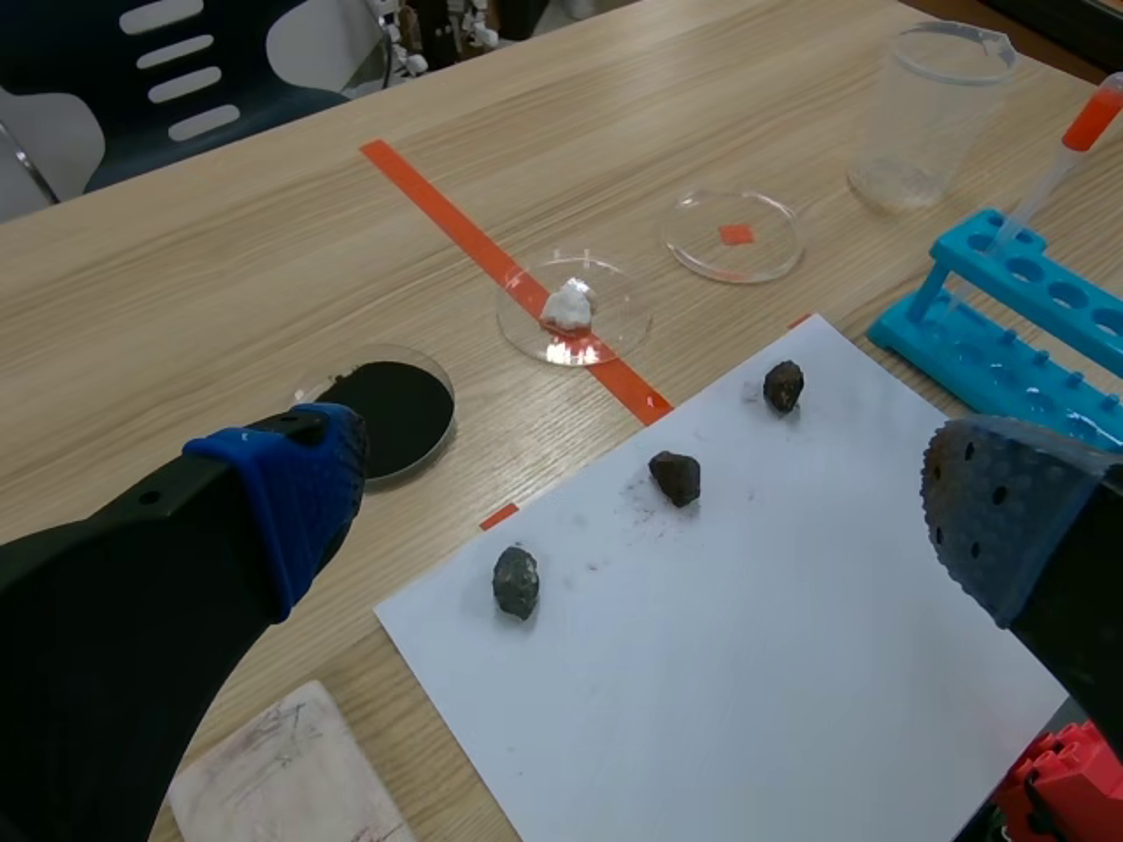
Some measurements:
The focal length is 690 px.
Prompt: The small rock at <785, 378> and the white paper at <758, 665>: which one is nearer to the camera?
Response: The white paper sits closer.

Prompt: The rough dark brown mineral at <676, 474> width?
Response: Approximately 2.2 cm.

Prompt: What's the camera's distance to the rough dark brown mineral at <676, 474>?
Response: Its depth is about 32.8 cm.

